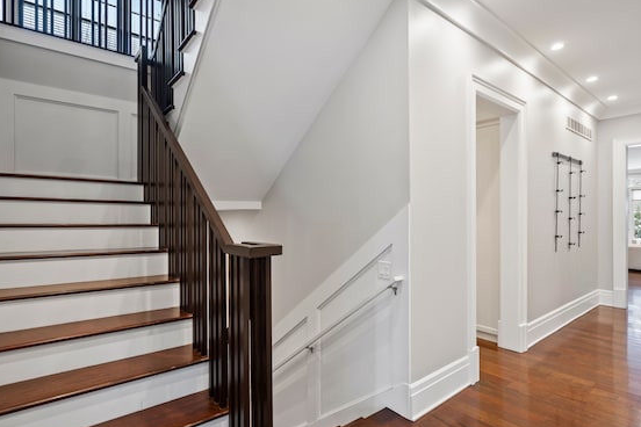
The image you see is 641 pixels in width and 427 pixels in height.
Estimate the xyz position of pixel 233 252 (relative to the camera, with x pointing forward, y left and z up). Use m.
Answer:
(1.58, 0.40, -0.18)

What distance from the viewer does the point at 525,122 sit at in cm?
351

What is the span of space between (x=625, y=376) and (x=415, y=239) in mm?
2314

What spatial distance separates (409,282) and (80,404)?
6.12ft

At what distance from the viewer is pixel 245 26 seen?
2.25 metres

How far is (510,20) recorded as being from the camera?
2.91 meters

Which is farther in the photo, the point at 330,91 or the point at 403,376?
the point at 330,91

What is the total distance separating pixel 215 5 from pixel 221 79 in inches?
19.1

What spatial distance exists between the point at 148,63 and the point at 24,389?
3.01 meters

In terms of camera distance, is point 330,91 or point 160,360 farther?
point 330,91

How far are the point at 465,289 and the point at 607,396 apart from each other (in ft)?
4.11

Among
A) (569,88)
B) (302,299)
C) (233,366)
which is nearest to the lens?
(233,366)

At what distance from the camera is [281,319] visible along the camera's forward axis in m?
3.51

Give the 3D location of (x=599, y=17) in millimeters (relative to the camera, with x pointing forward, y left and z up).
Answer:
(2917, -2267, 1587)

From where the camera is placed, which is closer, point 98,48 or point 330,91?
point 330,91

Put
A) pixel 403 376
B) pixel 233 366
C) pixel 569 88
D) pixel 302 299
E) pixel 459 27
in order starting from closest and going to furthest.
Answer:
pixel 233 366 < pixel 403 376 < pixel 459 27 < pixel 302 299 < pixel 569 88

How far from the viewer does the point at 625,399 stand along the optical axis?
2532 millimetres

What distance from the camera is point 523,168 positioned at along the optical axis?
3.43 meters

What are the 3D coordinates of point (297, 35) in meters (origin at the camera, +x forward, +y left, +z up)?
(2.39, 0.16, 1.21)

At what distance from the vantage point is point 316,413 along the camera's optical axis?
2923mm

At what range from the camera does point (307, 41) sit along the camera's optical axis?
8.03 feet

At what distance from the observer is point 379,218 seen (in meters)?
2.51

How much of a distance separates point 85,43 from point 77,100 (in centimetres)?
60
